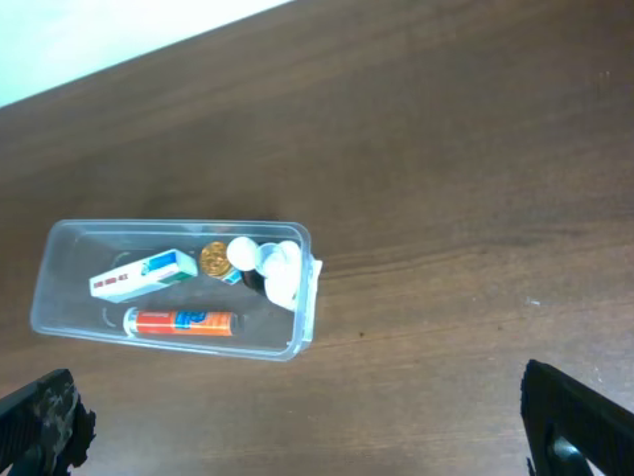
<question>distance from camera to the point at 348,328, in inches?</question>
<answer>19.0</answer>
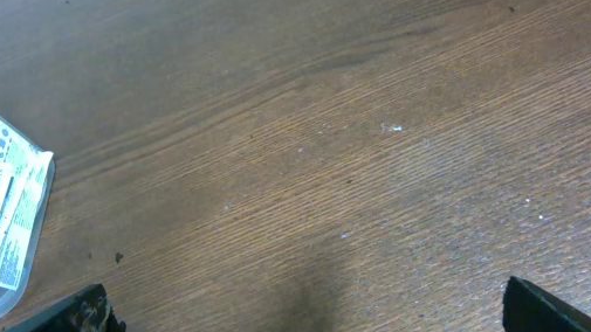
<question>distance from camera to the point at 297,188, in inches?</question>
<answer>8.6</answer>
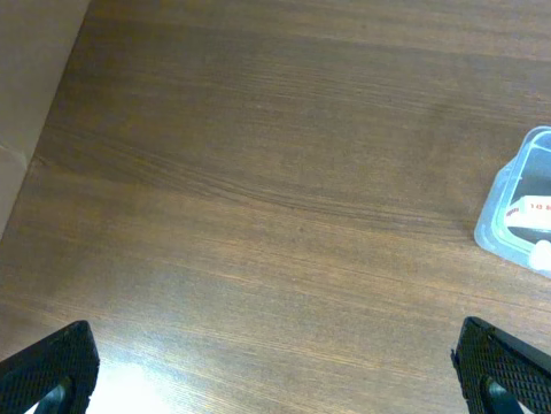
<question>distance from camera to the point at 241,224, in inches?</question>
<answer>20.3</answer>
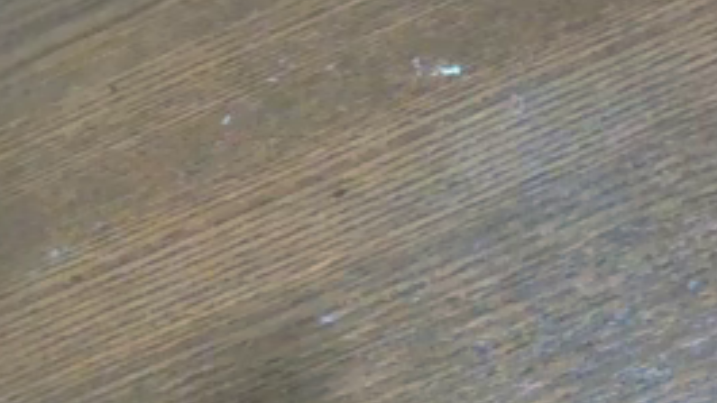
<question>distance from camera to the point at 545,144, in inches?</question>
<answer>8.6</answer>
